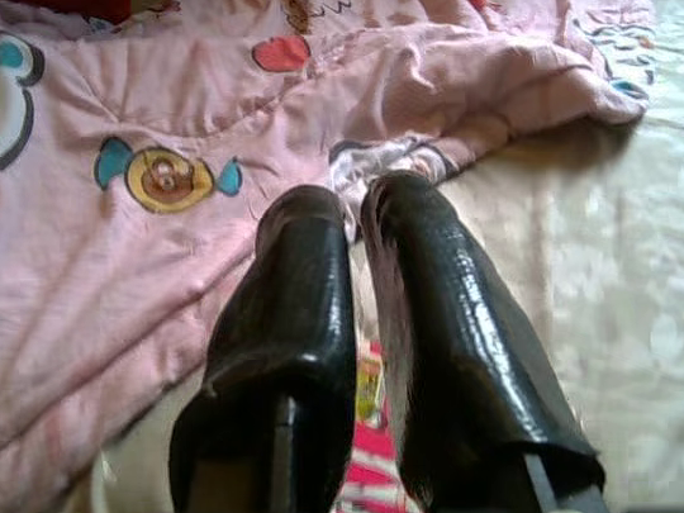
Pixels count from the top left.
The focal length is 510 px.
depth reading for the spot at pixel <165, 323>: 35.3 cm
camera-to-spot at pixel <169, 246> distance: 39.2 cm
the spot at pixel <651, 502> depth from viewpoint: 30.4 cm
